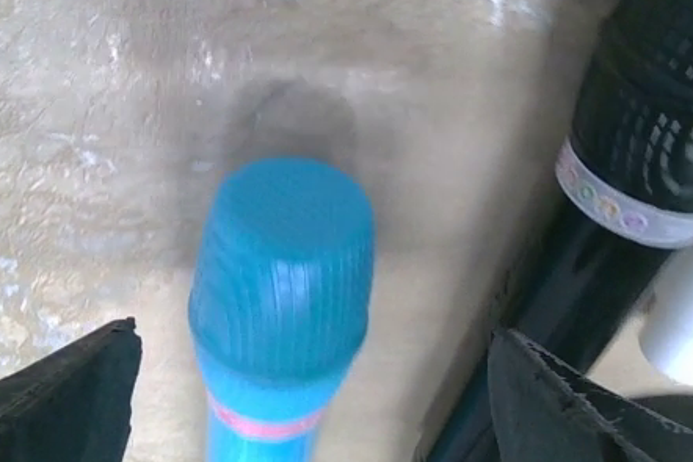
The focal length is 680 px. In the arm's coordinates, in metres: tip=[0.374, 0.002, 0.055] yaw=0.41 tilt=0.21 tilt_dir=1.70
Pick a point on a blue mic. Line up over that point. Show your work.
Blue mic: pixel (279, 270)
Where the gripper would land: (314, 334)
Offset right in the image ≈ -0.008 m
Offset up in the image ≈ 0.018 m
Image right, in the arm's axes = (cos(yaw), sin(yaw)) = (cos(0.41), sin(0.41)) = (0.917, 0.399)
Image up, in the arm's axes = (-sin(yaw), cos(yaw)) = (-0.399, 0.917)
Move = offset right × image right + offset up × image up = -0.008 × (0.917, 0.399) + 0.018 × (-0.399, 0.917) = (-0.015, 0.013) m
New position = tip + move = (0.374, 0.002) + (-0.015, 0.013) = (0.359, 0.015) m
Distance to move = √((-0.015)² + 0.013²) = 0.01985 m
Already lined up (within 0.02 m)? 0.01985 < 0.02, so yes
